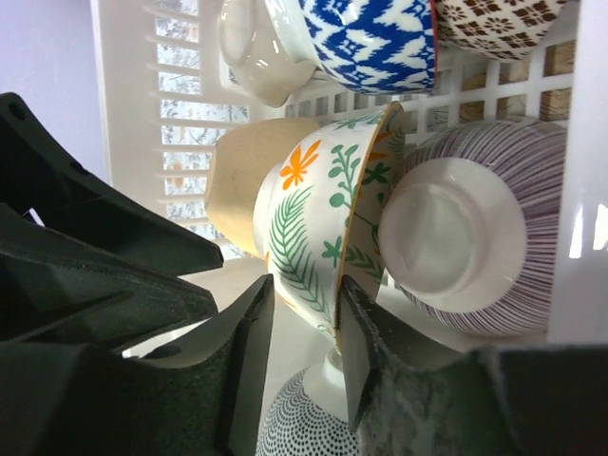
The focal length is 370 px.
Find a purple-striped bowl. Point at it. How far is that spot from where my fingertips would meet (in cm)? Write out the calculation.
Where the fingertips would meet: at (305, 278), depth ≈ 14.9 cm
Purple-striped bowl: at (475, 237), depth ≈ 13.3 cm
Forward = object depth − fingertip depth = 13.3 − 14.9 = -1.6 cm
Right of the fingertips ≈ 6.1 cm
Down from the fingertips ≈ -1.7 cm
Total distance = √(forward² + right² + down²) = √((-1.6)² + 6.1² + (-1.7)²) = 6.5 cm
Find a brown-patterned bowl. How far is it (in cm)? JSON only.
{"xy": [494, 19], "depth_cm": 12.4}
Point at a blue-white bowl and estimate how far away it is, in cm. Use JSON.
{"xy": [370, 38], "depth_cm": 13.7}
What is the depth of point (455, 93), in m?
0.187
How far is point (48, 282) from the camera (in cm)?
14.0
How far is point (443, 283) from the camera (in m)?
0.144
